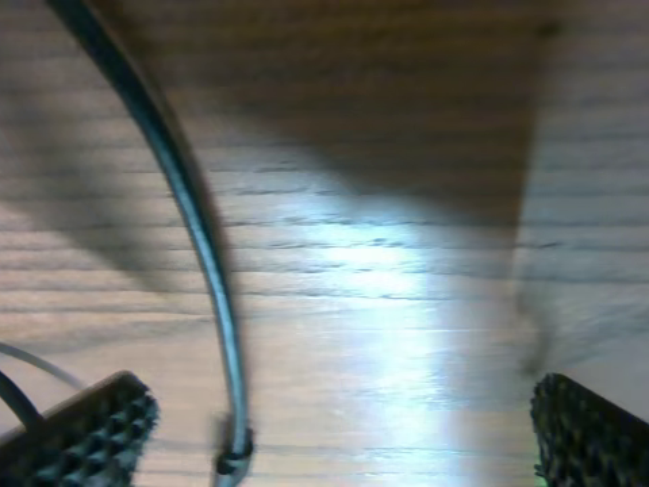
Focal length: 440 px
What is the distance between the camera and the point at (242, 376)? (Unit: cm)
12.9 cm
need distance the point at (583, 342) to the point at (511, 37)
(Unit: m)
0.084 m
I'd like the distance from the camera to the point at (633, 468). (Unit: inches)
2.4 in
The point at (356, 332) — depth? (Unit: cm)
11.7 cm
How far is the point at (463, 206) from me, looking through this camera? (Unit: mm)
92 mm
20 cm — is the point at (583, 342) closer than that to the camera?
yes
